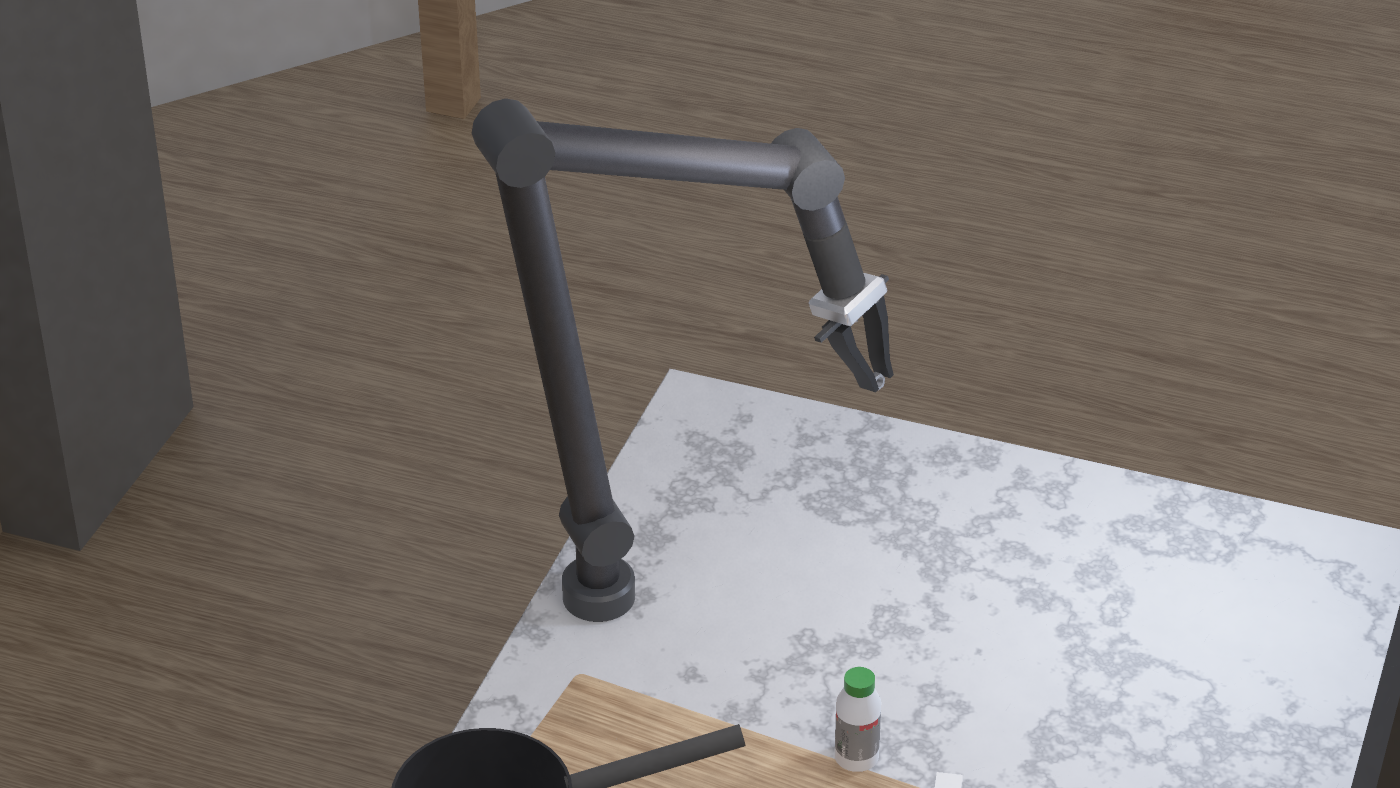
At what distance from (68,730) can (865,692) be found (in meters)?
1.51

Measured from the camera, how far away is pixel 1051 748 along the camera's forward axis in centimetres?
298.6

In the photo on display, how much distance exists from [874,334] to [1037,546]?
0.999ft

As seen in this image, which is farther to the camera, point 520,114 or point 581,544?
point 581,544

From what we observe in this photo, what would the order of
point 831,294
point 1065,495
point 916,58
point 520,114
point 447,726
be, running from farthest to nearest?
point 916,58 > point 447,726 > point 1065,495 > point 831,294 > point 520,114

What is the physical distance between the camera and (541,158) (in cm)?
275.0

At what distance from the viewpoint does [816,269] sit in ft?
9.99

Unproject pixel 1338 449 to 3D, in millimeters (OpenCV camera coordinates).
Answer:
(946, 82, 4463)

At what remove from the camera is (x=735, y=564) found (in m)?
3.20

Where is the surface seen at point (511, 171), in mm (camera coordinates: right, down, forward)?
(-172, -203, 2745)

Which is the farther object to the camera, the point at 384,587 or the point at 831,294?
the point at 384,587

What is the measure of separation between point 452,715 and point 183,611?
0.44 m

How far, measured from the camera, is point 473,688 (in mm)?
4077

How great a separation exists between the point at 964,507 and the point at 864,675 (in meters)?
0.41

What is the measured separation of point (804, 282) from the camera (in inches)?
188.76

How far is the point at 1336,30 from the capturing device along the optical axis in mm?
5377

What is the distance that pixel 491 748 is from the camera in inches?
113.74
